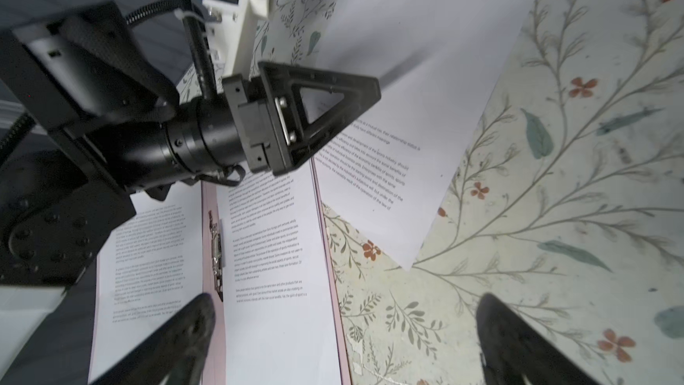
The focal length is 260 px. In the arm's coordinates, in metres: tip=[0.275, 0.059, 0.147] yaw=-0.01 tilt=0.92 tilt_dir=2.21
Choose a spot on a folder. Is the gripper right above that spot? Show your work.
Folder: at (208, 200)
Going straight down, the gripper lands at: (457, 262)
Gap right in the picture ≈ -0.399 m
Gap up in the picture ≈ 0.062 m
Picture right, in the arm's axes = (cos(yaw), sin(yaw)) = (cos(-0.01), sin(-0.01)) = (1.000, -0.010)
Picture up, in the arm's axes = (-sin(yaw), cos(yaw)) = (0.010, 1.000)
Move = gap right × picture right + gap up × picture up = -0.399 × (1.000, -0.010) + 0.062 × (0.010, 1.000) = (-0.398, 0.066) m
New position = tip + move = (0.275, 0.059) + (-0.398, 0.066) = (-0.123, 0.125) m
Length of the move = √((-0.398)² + 0.066²) = 0.403 m
Lined up (within 0.02 m)? 0.403 ≥ 0.02, so no
